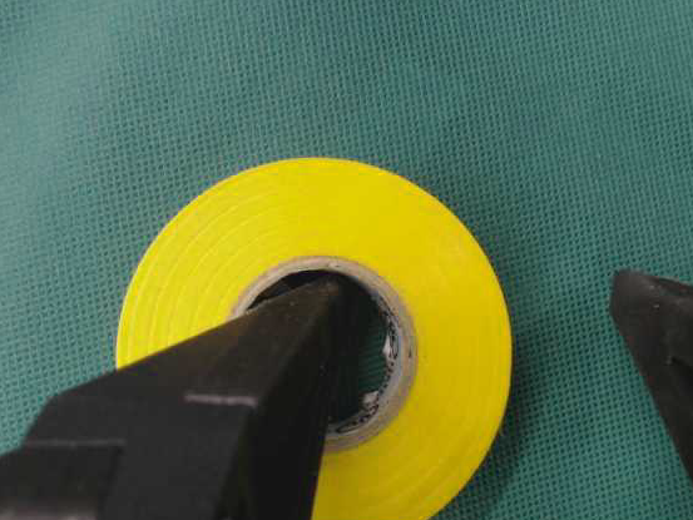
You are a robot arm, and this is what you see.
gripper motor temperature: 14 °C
- Is the green woven cloth at pixel [559, 105] in front of the spot at [169, 296], as seen from the camera? Reply YES or NO.
- NO
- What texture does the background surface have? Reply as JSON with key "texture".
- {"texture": "fine grid of small dimples"}
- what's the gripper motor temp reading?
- 14 °C
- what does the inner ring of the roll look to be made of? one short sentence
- It looks like it's made of cardboard.
- What's the depth to the spot at [120, 513]? No need to be exact. Reply in plain English.
- 70 mm, roughly.
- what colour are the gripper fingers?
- black
